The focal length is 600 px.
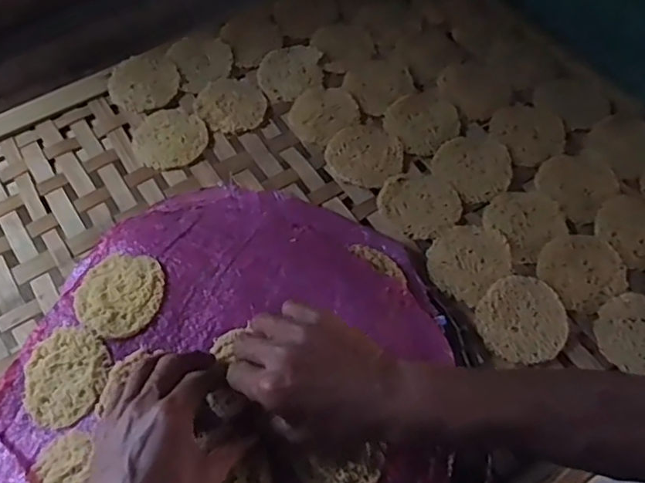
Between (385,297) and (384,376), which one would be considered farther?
(385,297)

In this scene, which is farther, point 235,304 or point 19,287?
point 19,287

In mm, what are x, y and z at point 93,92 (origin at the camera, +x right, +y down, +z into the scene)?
(-262, -170, 672)

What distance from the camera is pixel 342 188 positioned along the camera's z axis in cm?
62.4

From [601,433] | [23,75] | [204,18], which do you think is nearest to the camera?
[601,433]

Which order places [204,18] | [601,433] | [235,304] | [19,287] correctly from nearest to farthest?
[601,433]
[235,304]
[19,287]
[204,18]

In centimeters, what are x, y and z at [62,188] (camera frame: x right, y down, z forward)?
(-27.3, -5.5, 61.4)

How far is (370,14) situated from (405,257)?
0.333m

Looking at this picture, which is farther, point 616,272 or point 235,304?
point 616,272

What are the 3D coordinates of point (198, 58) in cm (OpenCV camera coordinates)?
(-14.6, -21.5, 69.4)

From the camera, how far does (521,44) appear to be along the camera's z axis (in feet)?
2.390

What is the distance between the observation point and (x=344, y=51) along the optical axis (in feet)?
2.255

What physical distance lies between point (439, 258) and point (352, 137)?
0.546ft

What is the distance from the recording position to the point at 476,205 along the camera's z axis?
606 millimetres

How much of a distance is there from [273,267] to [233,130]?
198 mm

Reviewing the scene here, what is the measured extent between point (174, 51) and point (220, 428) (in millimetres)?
450

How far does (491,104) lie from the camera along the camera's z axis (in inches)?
26.45

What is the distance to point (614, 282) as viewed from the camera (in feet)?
1.846

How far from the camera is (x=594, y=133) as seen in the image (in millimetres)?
645

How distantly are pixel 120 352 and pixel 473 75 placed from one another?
19.21 inches

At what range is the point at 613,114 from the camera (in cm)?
65.5

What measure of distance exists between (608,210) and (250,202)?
34.9cm

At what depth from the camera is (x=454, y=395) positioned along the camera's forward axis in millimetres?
392
